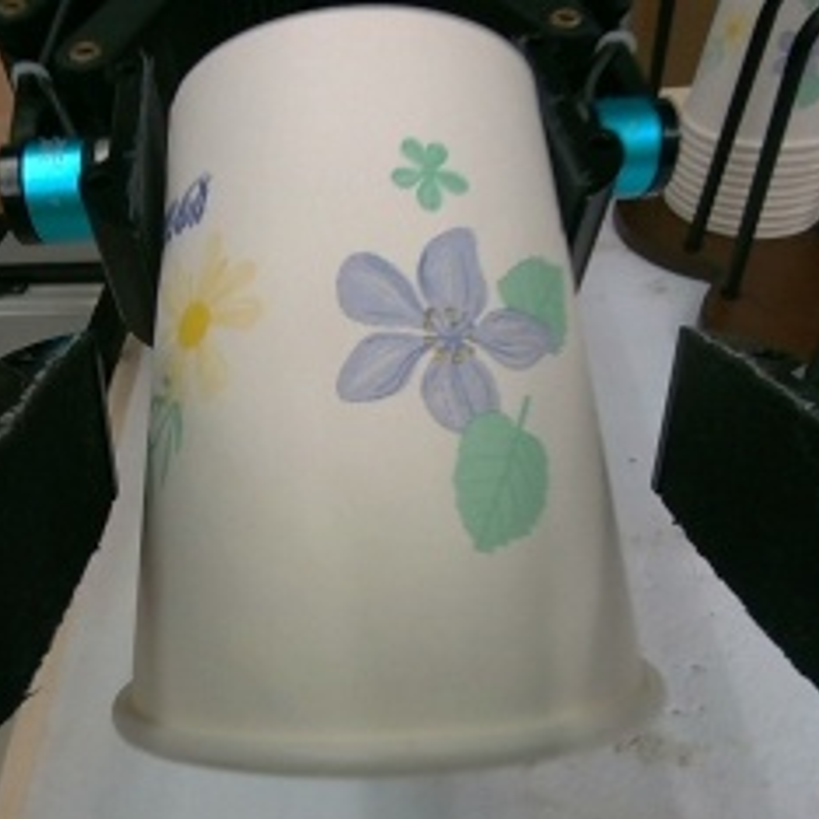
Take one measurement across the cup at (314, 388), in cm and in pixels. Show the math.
True size ≈ 5.8 cm
Opposite edges: (152, 388), (589, 388)
Apparent size = 589 - 152 = 437 px
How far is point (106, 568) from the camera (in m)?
0.267
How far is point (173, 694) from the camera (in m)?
0.090
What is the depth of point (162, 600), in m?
0.095
